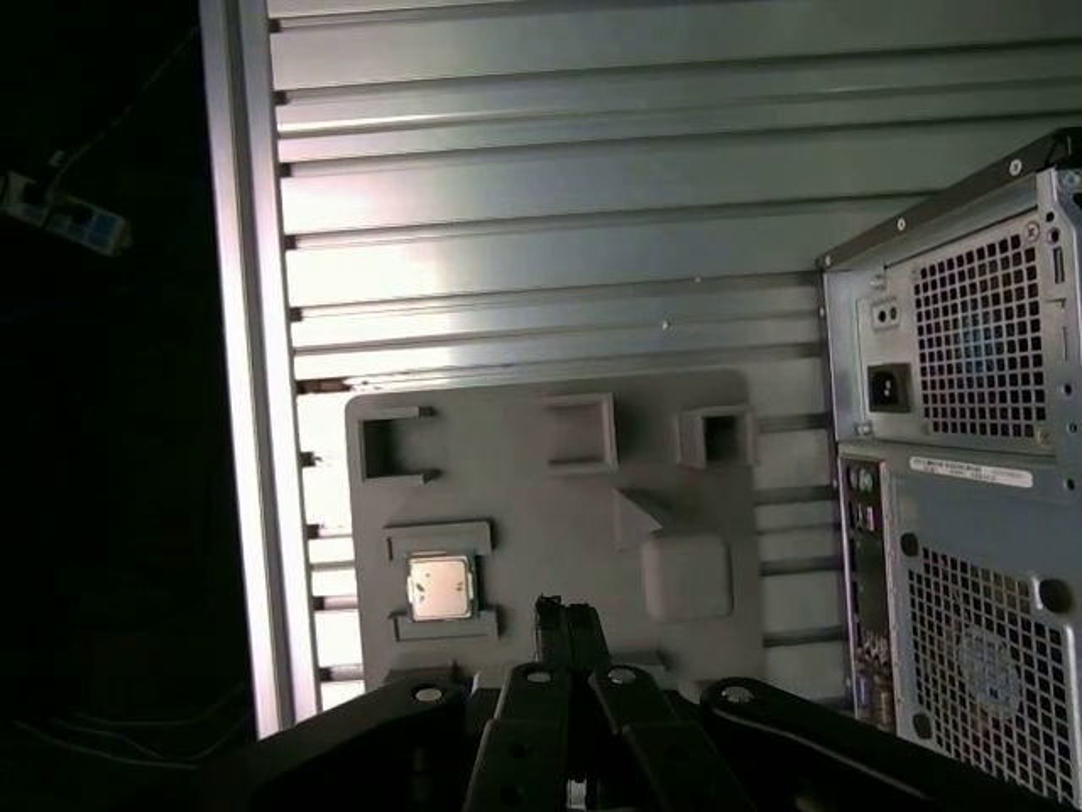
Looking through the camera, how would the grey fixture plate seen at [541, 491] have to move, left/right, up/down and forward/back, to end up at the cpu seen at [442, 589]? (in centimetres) 5 to the left; 5 down; 1 back
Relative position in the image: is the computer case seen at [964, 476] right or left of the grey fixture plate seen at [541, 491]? right
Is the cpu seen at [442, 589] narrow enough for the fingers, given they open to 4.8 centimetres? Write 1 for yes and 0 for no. 1
